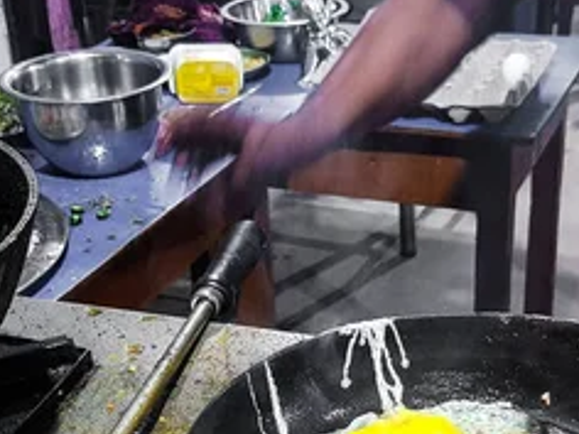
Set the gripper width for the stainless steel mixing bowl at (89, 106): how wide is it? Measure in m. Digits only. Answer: 0.17
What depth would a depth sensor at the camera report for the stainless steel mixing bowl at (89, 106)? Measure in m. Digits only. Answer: 1.49
